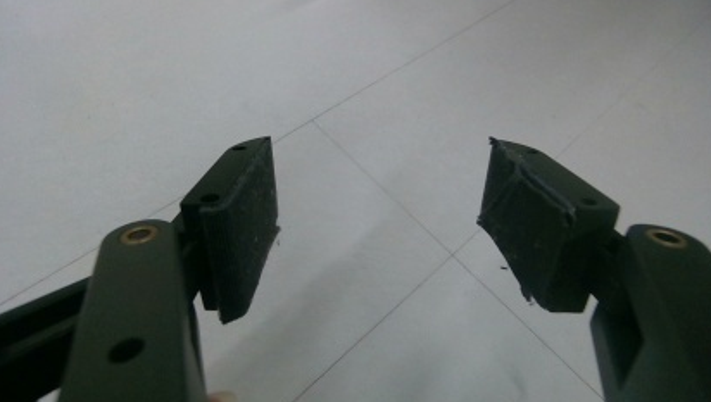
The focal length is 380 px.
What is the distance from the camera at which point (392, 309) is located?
0.458 feet

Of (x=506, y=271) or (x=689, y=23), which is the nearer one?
(x=506, y=271)

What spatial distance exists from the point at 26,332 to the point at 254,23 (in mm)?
202

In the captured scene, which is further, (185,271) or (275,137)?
(275,137)

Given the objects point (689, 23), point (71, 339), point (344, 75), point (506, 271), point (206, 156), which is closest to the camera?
point (71, 339)

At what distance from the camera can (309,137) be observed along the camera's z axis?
0.179m

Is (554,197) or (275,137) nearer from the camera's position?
(554,197)

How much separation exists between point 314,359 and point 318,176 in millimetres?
76

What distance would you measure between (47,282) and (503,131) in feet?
0.670

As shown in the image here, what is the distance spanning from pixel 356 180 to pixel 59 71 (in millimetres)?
168

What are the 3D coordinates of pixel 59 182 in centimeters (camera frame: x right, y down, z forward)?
(-12.8, -0.8, 16.0)

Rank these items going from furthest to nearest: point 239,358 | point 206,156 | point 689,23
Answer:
point 689,23, point 206,156, point 239,358

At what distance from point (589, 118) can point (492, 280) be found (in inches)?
4.34

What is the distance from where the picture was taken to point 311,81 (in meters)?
0.198

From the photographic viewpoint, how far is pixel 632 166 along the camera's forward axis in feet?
0.587

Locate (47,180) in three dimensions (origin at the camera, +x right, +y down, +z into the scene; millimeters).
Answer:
(-133, -9, 160)

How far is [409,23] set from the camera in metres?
0.226

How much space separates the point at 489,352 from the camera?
133 millimetres

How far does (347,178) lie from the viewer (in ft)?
0.551

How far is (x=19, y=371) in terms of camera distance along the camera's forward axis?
0.199ft

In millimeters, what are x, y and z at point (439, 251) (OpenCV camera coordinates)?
(34, 20, 152)

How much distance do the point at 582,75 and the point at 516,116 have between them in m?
0.056

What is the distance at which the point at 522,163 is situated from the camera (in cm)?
9.3
